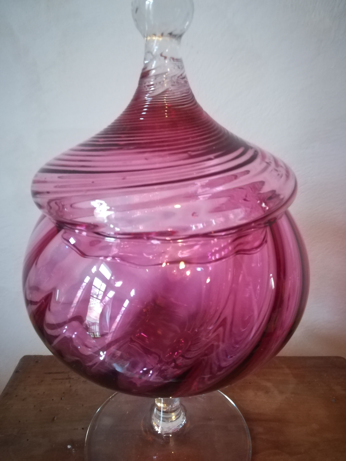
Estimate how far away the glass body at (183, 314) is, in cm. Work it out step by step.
Edges: (23, 293), (309, 286)
Real size ≈ 19.7 cm
Apparent size = √((309 − 23)² + (293 − 286)²) = 286 px
Focal length ≈ 350 px
Distance = focal length × real size ÷ apparent size = 350 × 19.7 ÷ 286 = 24.1 cm
